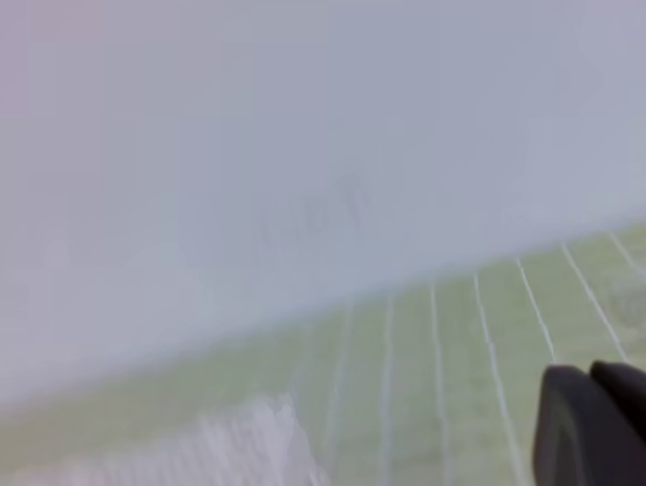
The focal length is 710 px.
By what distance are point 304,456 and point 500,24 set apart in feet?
1.447

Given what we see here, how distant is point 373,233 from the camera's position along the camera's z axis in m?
0.786

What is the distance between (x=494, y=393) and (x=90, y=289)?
53.6cm

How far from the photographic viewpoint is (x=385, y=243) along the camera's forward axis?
78.8 cm

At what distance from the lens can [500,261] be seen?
0.761 m

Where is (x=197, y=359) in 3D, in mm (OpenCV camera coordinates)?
(-140, 130, 788)

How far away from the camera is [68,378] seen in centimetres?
88.2

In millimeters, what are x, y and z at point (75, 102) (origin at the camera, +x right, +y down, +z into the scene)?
(-267, -151, 779)

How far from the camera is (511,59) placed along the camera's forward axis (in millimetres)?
693

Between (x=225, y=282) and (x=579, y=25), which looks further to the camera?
(x=225, y=282)

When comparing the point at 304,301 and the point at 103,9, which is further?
the point at 304,301

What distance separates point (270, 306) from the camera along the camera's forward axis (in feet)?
2.726

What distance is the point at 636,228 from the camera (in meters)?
0.725

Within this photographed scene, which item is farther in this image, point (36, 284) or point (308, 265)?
point (36, 284)

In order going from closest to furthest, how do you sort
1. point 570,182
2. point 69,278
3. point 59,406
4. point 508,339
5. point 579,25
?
point 508,339, point 579,25, point 570,182, point 59,406, point 69,278

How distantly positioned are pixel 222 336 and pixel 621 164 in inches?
18.49

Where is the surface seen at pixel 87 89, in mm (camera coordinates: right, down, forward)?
(-247, -160, 757)

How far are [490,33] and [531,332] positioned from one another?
0.285m

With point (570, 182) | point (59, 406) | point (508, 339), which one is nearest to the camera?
point (508, 339)

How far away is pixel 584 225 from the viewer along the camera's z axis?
2.464 feet

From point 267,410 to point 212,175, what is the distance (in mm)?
388

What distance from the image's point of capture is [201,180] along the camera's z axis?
792 mm

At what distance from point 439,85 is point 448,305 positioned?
0.218 m
